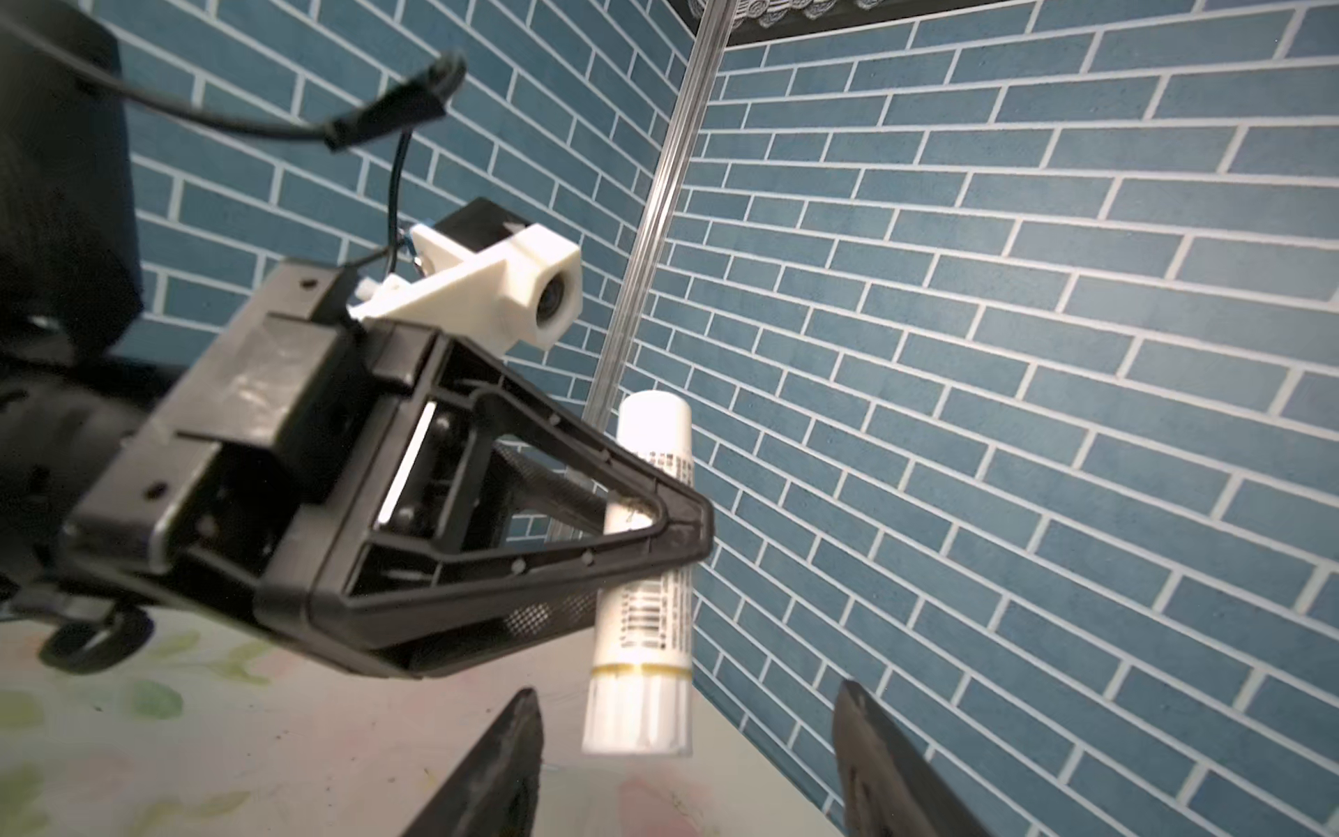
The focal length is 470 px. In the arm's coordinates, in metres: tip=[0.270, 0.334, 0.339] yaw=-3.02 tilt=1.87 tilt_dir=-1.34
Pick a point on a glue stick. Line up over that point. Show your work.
Glue stick: at (646, 616)
Spot straight below the gripper: (654, 767)
Error right in the picture ~ -0.010 m
Error up in the picture ~ 0.018 m
Picture right, in the arm's axes = (cos(yaw), sin(yaw)) = (cos(-3.02), sin(-3.02)) = (-0.993, -0.121)
Picture up, in the arm's axes = (-sin(yaw), cos(yaw)) = (0.121, -0.993)
Move = error right * picture right + error up * picture up = -0.010 * (-0.993, -0.121) + 0.018 * (0.121, -0.993) = (0.012, -0.017) m
Goal = tip + move = (0.270, 0.334) + (0.012, -0.017) = (0.282, 0.317) m
Length of the move = sqrt(0.012**2 + (-0.017)**2) = 0.021 m
Already lined up (within 0.02 m)? 0.021 >= 0.02, so no
